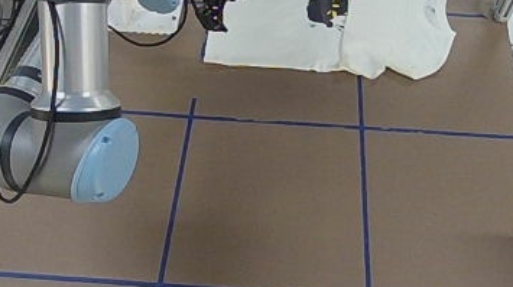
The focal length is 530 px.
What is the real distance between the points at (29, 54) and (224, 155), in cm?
48.9
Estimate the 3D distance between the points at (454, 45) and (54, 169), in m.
1.080
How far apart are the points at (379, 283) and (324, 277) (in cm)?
10.6
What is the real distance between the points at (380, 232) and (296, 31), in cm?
59.9
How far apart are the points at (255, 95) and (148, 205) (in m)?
0.370
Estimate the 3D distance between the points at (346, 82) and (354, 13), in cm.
24.6
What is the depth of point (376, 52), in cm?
134.6
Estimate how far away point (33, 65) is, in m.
0.810
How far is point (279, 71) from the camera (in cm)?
133.6
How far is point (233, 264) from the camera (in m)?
1.045
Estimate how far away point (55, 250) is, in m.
1.062
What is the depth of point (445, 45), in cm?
138.3
